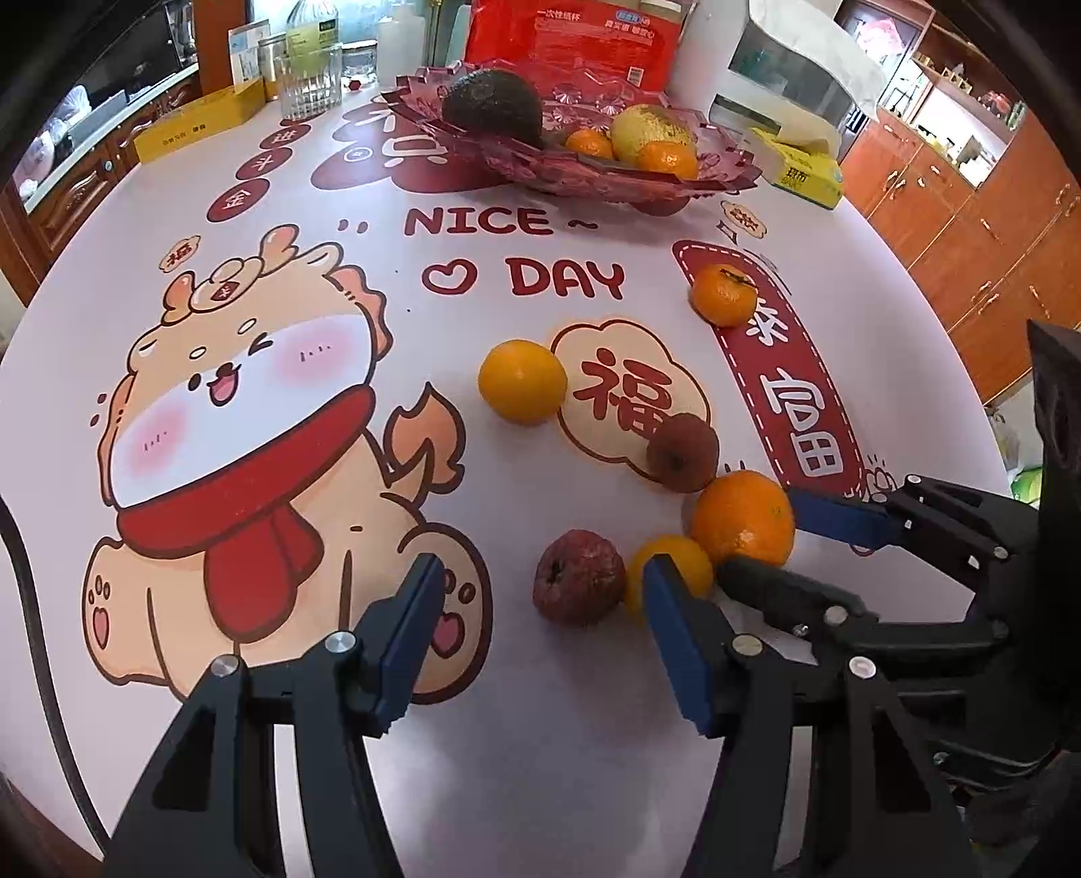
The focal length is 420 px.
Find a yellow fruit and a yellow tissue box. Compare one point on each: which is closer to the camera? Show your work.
Yellow fruit: pixel (523, 379), depth ≈ 15.0 cm
Yellow tissue box: pixel (809, 175), depth ≈ 34.7 cm
Compare the depths: 15.0 < 34.7
Closer: yellow fruit
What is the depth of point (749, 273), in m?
0.260
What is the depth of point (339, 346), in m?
0.172
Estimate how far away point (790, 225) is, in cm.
32.8
